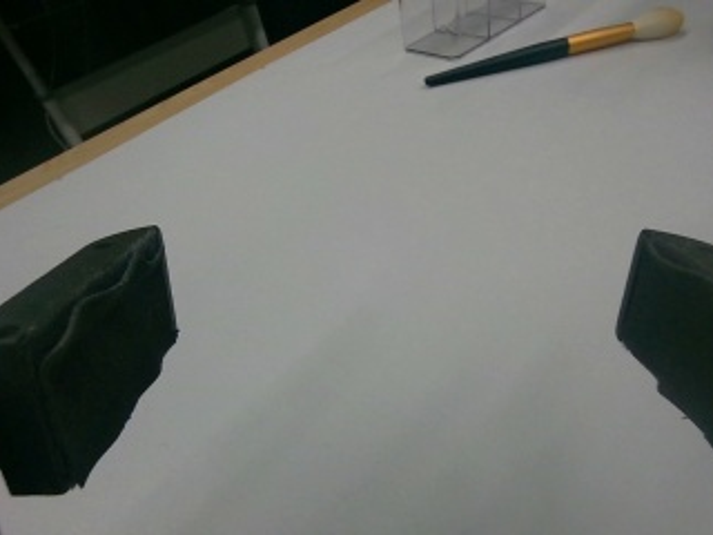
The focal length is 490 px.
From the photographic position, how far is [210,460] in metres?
0.172

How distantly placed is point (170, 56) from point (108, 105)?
27.6cm

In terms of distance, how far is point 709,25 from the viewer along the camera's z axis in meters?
0.343

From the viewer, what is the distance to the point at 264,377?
194 millimetres

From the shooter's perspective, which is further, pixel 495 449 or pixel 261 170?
pixel 261 170

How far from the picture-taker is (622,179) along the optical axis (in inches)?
9.41

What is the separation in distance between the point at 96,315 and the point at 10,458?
0.068 ft

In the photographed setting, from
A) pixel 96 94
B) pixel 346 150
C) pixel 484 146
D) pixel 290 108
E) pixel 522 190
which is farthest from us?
pixel 96 94

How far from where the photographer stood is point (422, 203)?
0.842 ft

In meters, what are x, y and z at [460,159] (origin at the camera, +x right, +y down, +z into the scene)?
(0.060, -0.063, 0.281)

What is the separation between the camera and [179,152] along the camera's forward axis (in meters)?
0.361

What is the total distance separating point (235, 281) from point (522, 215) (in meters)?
0.145

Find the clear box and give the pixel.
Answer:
[464, 23]

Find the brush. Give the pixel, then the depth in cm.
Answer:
[560, 43], 34.5 cm

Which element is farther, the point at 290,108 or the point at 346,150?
the point at 290,108

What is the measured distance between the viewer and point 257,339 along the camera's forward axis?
209 millimetres

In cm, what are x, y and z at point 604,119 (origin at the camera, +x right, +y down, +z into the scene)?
(14.7, -8.7, 28.2)

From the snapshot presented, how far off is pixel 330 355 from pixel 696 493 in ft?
0.414

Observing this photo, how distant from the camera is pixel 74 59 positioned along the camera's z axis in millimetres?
1522
